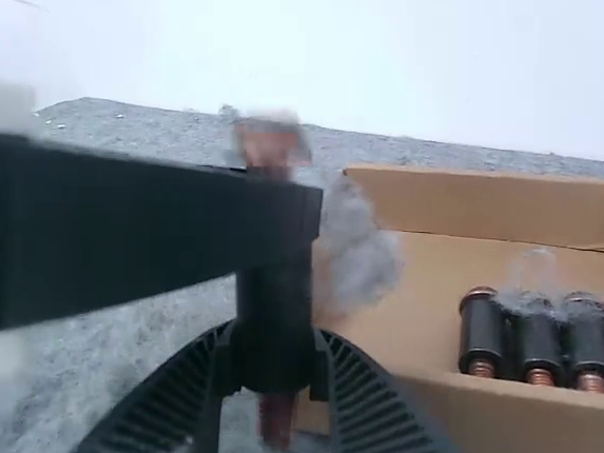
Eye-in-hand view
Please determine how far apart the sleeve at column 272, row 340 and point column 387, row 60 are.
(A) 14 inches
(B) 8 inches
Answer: (A)
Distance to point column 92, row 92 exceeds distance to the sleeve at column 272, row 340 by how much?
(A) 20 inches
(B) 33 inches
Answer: (A)
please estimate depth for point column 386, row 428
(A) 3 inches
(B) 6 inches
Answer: (A)
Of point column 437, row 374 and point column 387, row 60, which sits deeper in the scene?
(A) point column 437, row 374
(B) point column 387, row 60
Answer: (B)
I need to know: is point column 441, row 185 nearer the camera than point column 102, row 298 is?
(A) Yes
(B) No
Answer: (B)
